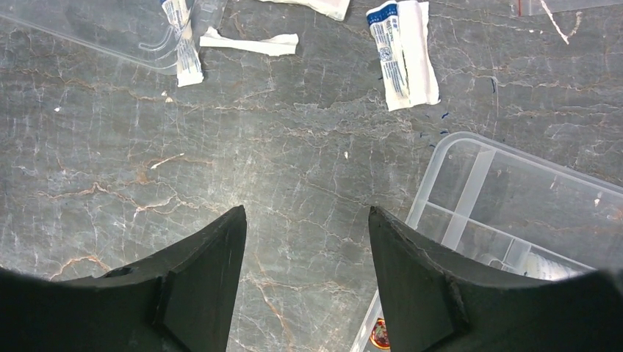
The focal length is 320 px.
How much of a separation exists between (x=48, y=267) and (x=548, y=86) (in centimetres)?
45.5

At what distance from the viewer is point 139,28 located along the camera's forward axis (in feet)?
0.919

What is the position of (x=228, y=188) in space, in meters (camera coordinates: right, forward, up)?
(-0.070, 0.271, -0.010)

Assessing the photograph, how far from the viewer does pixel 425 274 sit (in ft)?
0.250

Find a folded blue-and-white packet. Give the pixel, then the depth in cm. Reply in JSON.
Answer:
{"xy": [402, 51], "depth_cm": 24.6}

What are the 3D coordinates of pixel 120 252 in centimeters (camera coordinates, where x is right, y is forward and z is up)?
(-17.0, 28.3, -6.8)

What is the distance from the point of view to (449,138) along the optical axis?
0.248 metres

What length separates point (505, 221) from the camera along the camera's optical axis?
0.244 metres

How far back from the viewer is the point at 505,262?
0.744 feet

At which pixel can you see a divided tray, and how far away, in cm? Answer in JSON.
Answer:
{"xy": [470, 183], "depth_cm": 23.9}

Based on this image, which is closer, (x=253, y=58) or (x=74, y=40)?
(x=253, y=58)

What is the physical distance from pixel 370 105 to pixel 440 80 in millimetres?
57

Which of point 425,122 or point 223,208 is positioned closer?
point 425,122

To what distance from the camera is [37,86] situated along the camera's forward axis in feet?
0.963

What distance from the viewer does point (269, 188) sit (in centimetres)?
26.6

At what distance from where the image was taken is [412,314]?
0.285ft

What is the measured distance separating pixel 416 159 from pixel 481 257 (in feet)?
0.298

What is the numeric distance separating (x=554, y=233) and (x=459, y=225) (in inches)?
3.08

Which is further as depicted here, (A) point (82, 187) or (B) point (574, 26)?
(A) point (82, 187)
